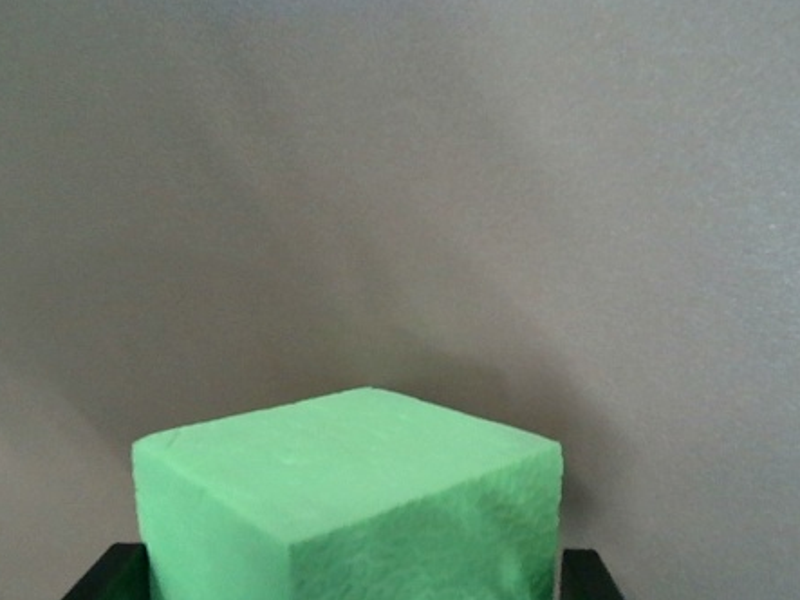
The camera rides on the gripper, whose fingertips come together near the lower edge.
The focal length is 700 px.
1. distance from fingertips to the green block?
60 mm
